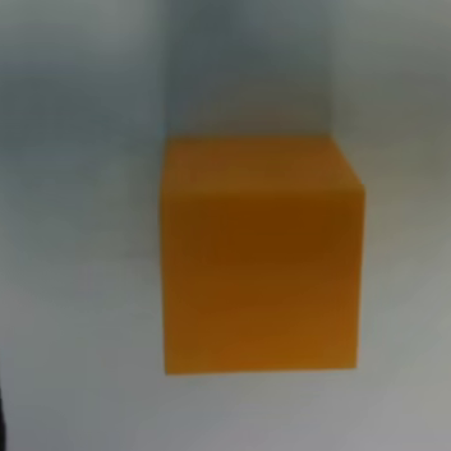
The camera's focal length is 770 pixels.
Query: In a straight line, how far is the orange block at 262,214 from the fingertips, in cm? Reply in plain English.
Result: The orange block at 262,214 sits 3.6 centimeters from the gripper's fingertips.
